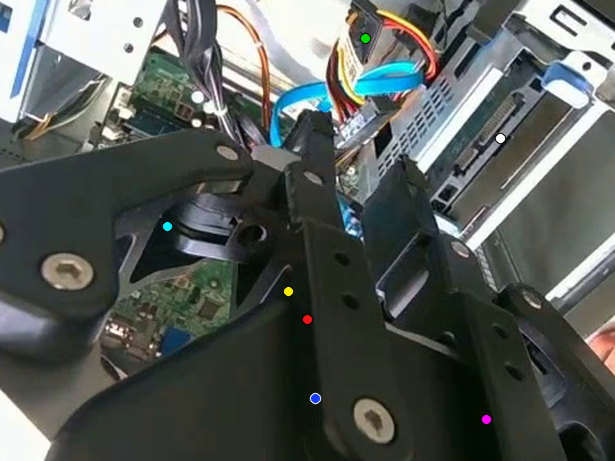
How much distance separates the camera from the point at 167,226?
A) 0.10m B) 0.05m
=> A) 0.10m
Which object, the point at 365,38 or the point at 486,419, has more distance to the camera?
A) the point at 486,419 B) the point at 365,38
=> B) the point at 365,38
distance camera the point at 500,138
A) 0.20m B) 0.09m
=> A) 0.20m
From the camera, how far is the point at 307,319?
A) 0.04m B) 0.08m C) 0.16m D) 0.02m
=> B) 0.08m
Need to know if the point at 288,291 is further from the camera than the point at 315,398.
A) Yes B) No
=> A) Yes
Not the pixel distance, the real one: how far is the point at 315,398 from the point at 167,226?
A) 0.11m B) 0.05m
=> B) 0.05m
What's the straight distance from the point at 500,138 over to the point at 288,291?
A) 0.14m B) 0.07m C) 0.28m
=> A) 0.14m
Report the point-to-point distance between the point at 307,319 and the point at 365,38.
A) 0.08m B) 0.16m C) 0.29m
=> B) 0.16m
